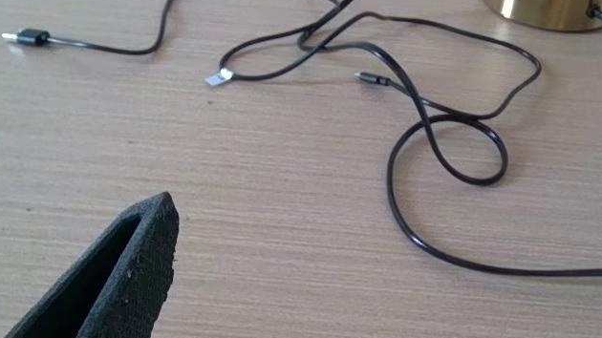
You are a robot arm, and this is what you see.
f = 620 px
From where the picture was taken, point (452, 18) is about 50.3 cm away.
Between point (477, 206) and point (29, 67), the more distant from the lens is point (29, 67).
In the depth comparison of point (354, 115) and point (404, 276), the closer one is point (404, 276).
